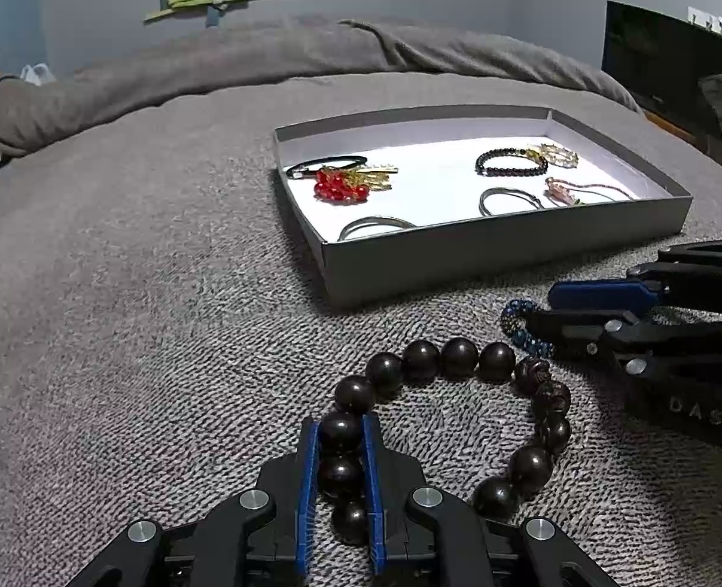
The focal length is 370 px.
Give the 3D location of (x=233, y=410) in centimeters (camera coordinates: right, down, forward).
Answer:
(-4.5, 4.0, 12.0)

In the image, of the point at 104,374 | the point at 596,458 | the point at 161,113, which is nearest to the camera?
the point at 596,458

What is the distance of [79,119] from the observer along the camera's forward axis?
1.839ft

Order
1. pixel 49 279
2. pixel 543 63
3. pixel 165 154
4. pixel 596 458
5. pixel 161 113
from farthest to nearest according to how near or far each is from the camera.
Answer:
pixel 543 63
pixel 161 113
pixel 165 154
pixel 49 279
pixel 596 458

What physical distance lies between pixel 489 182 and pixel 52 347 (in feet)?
0.998

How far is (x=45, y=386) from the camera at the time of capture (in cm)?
12.5

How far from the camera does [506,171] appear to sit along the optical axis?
0.265m

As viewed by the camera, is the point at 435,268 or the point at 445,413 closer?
the point at 445,413

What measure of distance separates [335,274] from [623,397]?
124mm

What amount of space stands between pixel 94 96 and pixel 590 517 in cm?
94.5

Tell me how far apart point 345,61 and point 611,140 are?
0.550 m

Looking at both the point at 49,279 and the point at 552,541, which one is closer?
the point at 552,541

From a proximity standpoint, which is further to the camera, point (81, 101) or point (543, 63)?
point (543, 63)

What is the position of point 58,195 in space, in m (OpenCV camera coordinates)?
(-0.347, -0.128, 0.313)

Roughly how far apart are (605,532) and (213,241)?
232mm

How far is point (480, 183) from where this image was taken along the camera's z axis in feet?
0.841

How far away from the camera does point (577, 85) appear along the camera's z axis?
71.5 cm

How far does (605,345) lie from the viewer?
0.113 meters

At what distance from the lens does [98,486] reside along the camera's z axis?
0.091m

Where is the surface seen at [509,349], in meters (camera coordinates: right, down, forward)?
(0.055, 0.019, 0.128)

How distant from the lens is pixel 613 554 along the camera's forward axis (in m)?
0.070

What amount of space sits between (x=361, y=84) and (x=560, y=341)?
1.876ft

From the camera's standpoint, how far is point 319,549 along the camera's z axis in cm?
8.1
